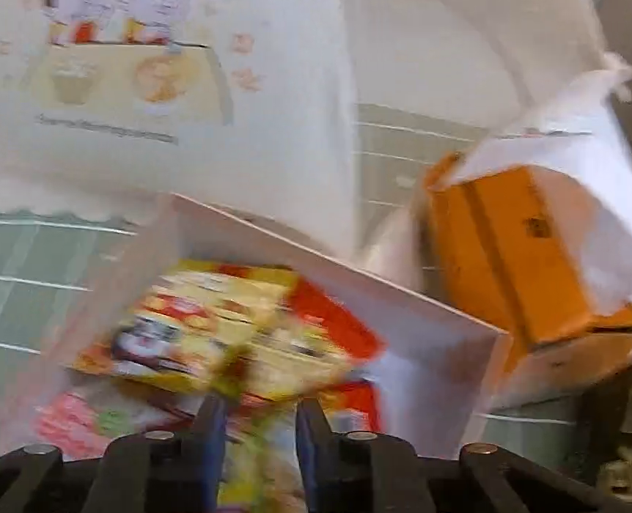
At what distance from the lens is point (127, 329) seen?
0.858ft

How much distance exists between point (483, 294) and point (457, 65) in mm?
314

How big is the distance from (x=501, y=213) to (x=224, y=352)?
171 mm

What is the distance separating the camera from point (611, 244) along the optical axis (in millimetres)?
229

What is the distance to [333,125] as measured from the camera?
305 mm

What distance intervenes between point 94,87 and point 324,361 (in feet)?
0.772

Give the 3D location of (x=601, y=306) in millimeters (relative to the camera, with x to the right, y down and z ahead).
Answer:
(143, 23, 245)

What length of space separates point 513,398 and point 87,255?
285 mm

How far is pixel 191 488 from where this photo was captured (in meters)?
0.086

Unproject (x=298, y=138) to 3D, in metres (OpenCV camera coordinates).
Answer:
(-0.009, -0.068, 0.313)

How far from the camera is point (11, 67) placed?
1.121 ft

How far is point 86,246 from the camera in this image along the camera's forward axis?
1.149ft

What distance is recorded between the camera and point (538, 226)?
0.287 m

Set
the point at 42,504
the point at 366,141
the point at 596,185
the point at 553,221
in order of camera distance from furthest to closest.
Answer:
the point at 366,141 → the point at 553,221 → the point at 596,185 → the point at 42,504

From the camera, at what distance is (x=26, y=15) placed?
1.065 ft

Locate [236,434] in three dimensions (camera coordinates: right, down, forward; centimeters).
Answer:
(-3.5, 8.0, 23.6)

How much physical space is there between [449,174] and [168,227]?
0.163m

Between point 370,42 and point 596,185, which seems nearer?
point 596,185

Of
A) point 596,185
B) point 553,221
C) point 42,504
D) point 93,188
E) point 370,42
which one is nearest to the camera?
point 42,504

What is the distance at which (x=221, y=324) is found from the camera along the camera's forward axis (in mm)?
261

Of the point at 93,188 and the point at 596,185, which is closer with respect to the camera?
the point at 596,185

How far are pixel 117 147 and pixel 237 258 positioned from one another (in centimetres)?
12.3
